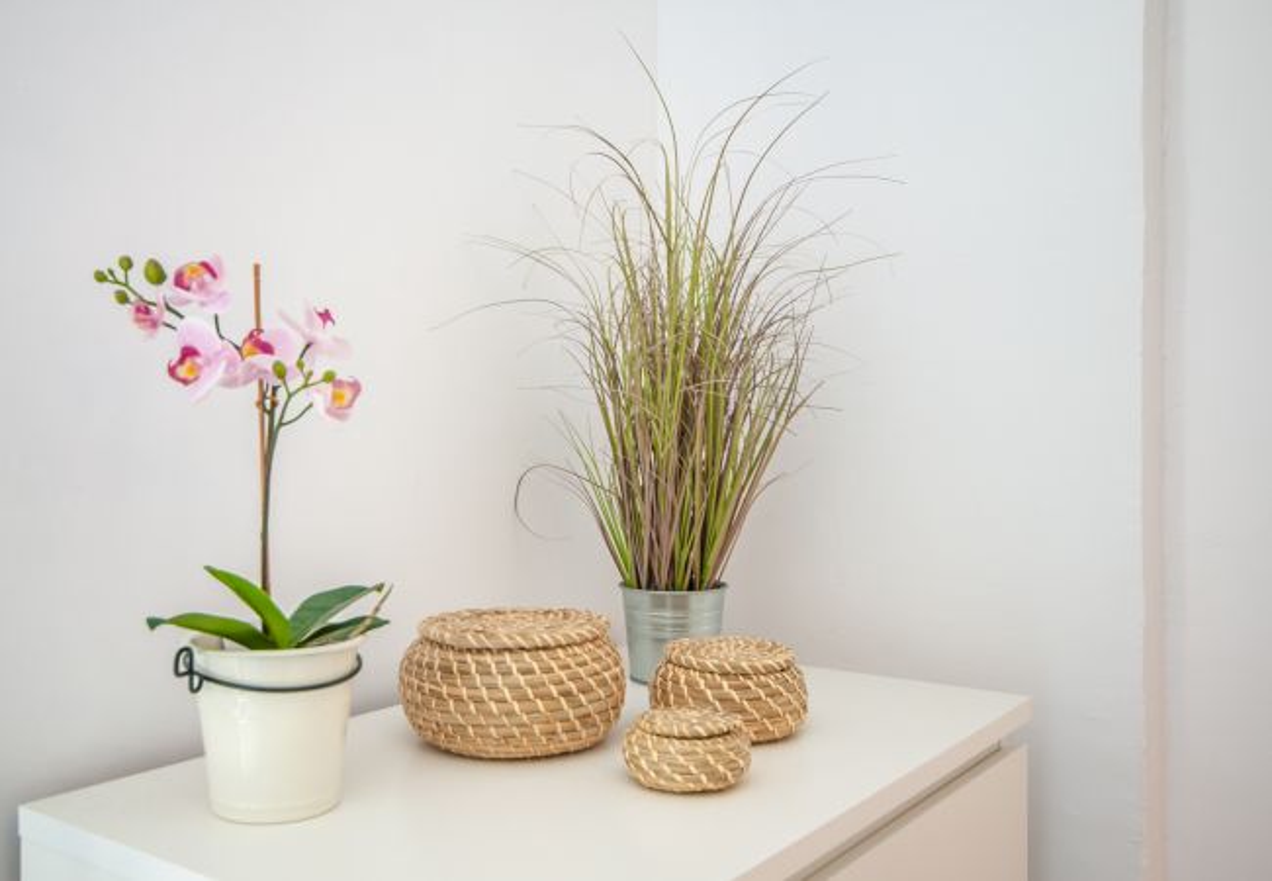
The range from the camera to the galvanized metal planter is 1.6 metres.
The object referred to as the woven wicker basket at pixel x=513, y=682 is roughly 0.2 metres long.
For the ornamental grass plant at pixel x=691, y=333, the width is 0.3 metres.
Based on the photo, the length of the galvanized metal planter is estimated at 0.1 metres.
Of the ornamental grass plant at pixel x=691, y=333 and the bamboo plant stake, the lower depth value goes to the bamboo plant stake.
